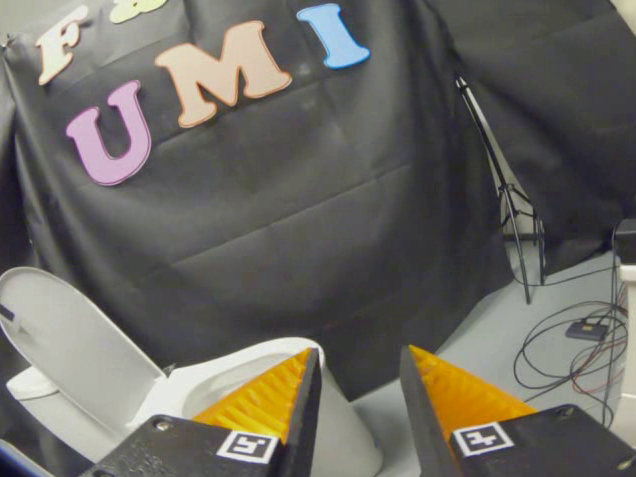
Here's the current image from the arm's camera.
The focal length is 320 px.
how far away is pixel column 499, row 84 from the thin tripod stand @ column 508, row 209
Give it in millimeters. 491 mm.
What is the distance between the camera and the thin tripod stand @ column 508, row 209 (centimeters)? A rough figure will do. 97 cm.
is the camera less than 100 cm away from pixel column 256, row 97 Yes.
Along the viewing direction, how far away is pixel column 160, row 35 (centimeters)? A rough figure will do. 69 cm.
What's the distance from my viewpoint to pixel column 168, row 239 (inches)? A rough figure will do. 30 in.
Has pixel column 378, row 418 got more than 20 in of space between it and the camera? Yes.
